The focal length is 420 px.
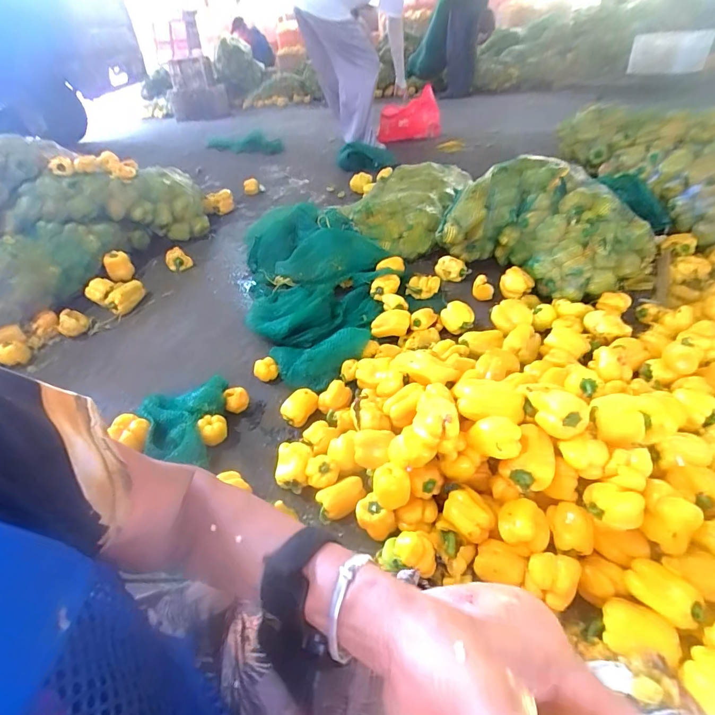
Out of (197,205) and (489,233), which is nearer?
(489,233)

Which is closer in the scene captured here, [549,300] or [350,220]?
[549,300]

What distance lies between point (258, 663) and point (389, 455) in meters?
0.455

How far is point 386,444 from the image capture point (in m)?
0.810

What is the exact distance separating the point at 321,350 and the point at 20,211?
133.5cm

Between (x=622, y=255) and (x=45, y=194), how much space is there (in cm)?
201.5

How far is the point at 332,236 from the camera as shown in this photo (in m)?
1.512

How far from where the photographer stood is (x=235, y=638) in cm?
36.3

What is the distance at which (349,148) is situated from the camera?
2395 millimetres

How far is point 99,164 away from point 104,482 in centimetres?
188.3

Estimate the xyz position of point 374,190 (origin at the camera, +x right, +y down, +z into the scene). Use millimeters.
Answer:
(80, -803, 2018)

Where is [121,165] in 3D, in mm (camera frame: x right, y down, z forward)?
(-970, -787, 1721)

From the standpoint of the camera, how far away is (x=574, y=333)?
1.145m

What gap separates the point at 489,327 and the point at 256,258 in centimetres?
90.3

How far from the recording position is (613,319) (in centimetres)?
113.2

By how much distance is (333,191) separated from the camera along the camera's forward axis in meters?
2.214

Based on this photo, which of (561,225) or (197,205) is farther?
(197,205)

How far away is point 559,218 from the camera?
1.229 meters

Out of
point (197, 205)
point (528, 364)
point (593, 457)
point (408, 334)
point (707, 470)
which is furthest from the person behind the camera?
point (197, 205)

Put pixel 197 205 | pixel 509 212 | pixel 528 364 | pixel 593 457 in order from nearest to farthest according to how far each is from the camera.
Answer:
pixel 593 457 < pixel 528 364 < pixel 509 212 < pixel 197 205

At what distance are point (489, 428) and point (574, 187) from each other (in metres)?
1.001

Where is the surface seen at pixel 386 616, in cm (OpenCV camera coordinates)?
(1.5, 13.2, 21.4)

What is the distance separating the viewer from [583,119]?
1.929 m
